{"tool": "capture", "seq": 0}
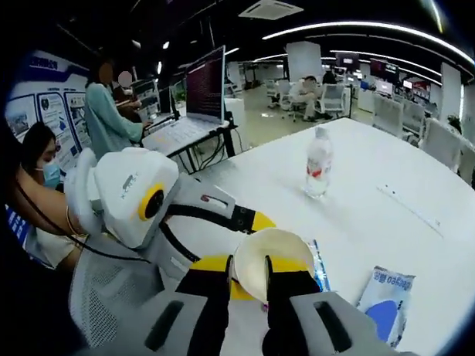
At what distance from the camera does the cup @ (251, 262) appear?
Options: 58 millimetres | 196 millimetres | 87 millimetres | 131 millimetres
131 millimetres
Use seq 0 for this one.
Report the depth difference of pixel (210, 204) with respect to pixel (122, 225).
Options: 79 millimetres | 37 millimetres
79 millimetres
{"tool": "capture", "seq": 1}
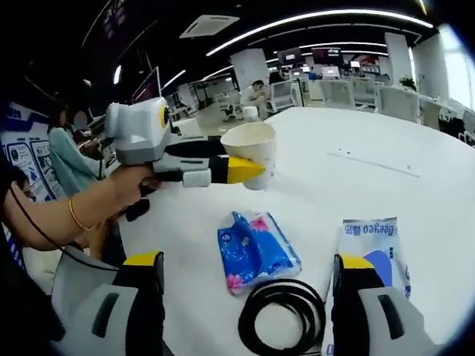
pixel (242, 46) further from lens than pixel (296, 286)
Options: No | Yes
Yes
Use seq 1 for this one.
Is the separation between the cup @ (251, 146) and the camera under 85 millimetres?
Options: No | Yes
No
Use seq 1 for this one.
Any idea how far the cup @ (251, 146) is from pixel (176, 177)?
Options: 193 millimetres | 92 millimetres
92 millimetres
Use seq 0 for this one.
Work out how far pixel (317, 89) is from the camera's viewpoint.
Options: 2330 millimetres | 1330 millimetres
2330 millimetres
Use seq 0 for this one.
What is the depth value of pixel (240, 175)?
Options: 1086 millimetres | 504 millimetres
504 millimetres
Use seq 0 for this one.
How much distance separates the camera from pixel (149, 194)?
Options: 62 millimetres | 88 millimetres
88 millimetres
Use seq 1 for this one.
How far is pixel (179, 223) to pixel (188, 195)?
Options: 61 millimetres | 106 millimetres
106 millimetres
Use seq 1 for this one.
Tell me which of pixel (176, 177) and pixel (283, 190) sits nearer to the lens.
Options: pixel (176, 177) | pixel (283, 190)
pixel (176, 177)
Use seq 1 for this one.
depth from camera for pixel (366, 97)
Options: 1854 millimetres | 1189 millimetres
1854 millimetres
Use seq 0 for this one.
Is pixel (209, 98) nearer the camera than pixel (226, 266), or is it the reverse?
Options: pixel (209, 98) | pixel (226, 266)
pixel (226, 266)
